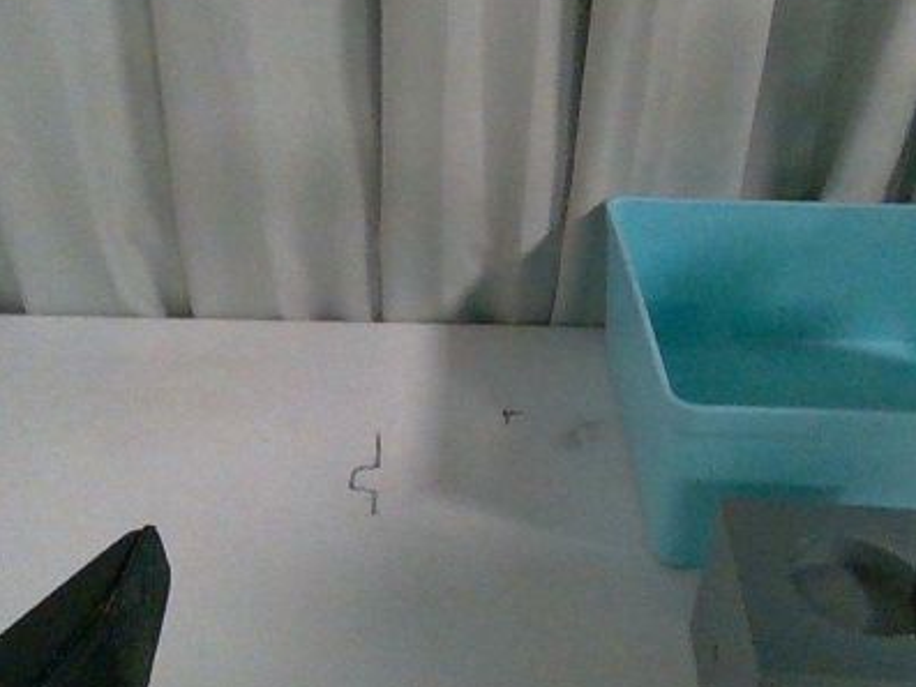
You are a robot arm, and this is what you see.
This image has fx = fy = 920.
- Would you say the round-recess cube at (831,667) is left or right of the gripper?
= right
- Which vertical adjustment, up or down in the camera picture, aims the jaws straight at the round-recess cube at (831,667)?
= down
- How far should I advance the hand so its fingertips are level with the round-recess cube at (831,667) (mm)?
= 134
